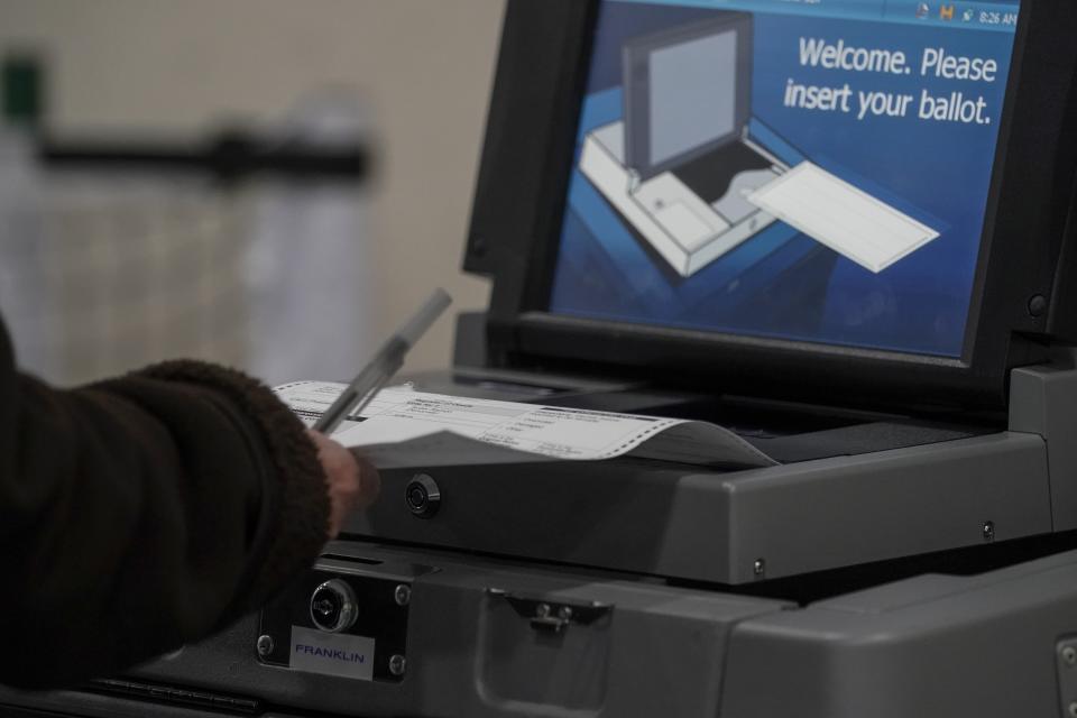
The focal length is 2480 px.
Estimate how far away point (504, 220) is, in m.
1.933
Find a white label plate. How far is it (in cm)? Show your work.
Position in the image: (331, 653)
Endpoints: (288, 646), (373, 662)
Size in the image = sqrt((373 - 288)**2 + (662 - 646)**2) = 86 px
Real size ~ 5.4 cm
Depth = focal length * real size / size in the image = 2480 * 5.4 / 86 = 155.7 cm
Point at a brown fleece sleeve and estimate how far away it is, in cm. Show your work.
Position in the image: (286, 481)
Endpoints: (232, 369), (300, 564)
Size in the image = sqrt((300 - 232)**2 + (564 - 369)**2) = 207 px
Real size ~ 11.8 cm
Depth = focal length * real size / size in the image = 2480 * 11.8 / 207 = 141.4 cm
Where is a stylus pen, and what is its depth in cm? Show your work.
Position in the image: (383, 364)
Endpoints: (321, 432), (447, 292)
Size in the image = sqrt((447 - 321)**2 + (432 - 292)**2) = 188 px
Real size ~ 11.5 cm
Depth = focal length * real size / size in the image = 2480 * 11.5 / 188 = 151.7 cm
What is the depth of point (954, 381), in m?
1.709
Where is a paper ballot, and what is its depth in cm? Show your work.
Position in the image: (512, 432)
Endpoints: (279, 395), (774, 462)
Size in the image = sqrt((774 - 279)**2 + (462 - 395)**2) = 500 px
Real size ~ 30.8 cm
Depth = focal length * real size / size in the image = 2480 * 30.8 / 500 = 152.8 cm
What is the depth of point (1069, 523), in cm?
169.8
